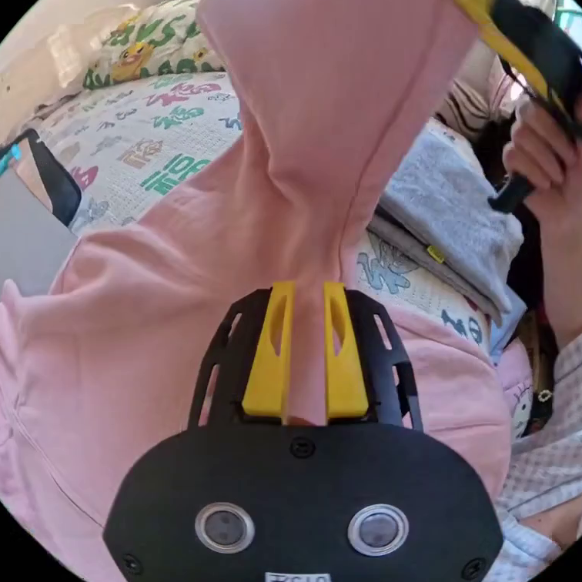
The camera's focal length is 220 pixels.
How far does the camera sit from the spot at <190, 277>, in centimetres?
About 22.8 cm from the camera.
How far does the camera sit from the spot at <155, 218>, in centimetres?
About 24.6 cm from the camera.
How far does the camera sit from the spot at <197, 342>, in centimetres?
About 20.5 cm from the camera.
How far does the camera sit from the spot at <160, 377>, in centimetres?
About 18.3 cm from the camera.
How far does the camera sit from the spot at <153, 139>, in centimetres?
About 35.5 cm from the camera.
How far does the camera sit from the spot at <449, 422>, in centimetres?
About 18.9 cm from the camera.
